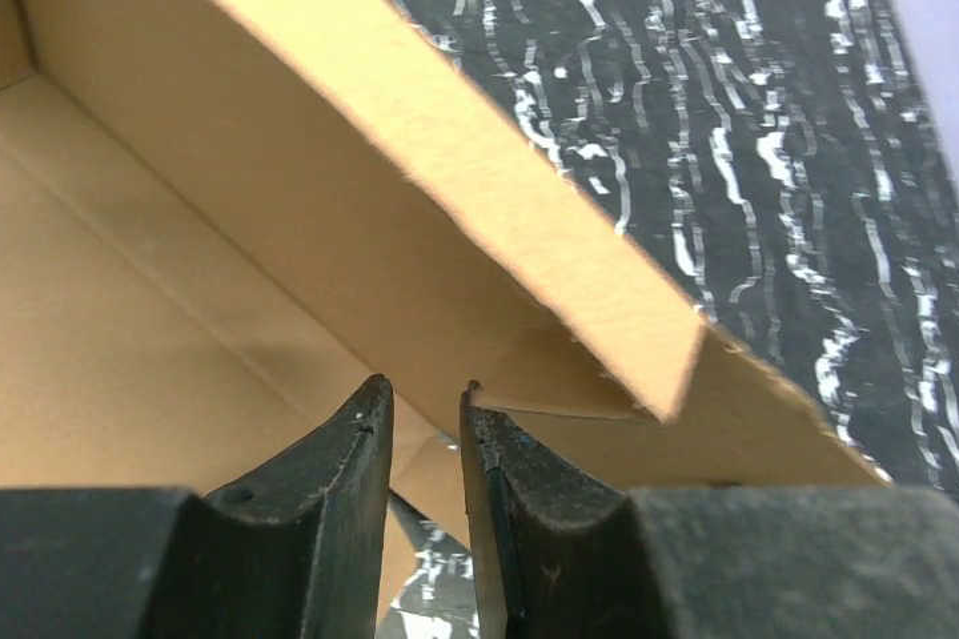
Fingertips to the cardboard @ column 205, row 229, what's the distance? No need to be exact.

about 0.12 m

